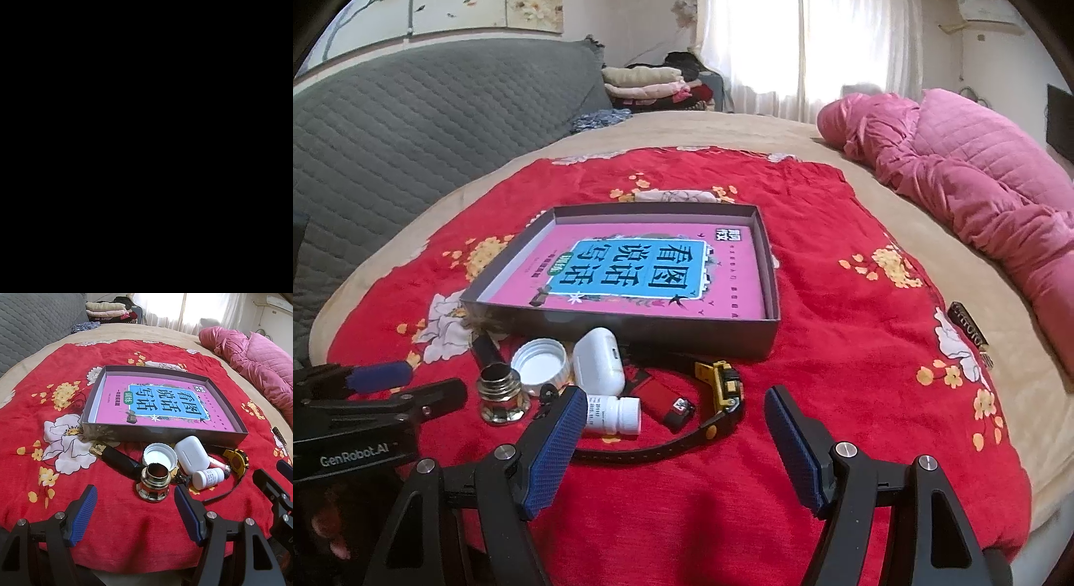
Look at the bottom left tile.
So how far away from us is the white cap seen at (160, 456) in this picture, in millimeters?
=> around 210 mm
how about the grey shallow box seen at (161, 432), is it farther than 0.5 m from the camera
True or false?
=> false
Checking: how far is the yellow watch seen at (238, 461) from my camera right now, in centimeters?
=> around 20.9 cm
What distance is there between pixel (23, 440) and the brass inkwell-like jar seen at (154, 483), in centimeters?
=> around 23.0 cm
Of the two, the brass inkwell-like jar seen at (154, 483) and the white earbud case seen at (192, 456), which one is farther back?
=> the white earbud case
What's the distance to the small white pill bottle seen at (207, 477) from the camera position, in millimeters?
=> around 175 mm
